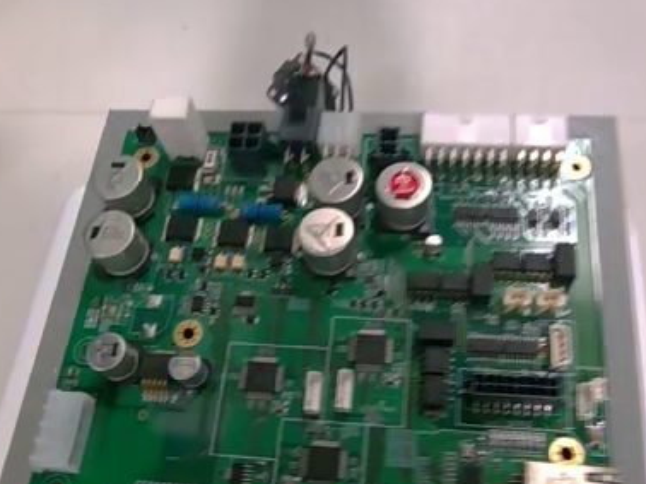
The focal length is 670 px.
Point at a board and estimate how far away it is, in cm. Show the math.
Location: (301, 399)
Edge pixels: (75, 317), (604, 350)
Size in the image = √((604 - 75)² + (350 - 317)²) = 530 px
Real size ≈ 17.0 cm
Depth = focal length · real size / size in the image = 670 · 17.0 / 530 = 21.5 cm
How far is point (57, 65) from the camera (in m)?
0.49
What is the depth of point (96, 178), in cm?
22.8
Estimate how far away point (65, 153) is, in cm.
44.8
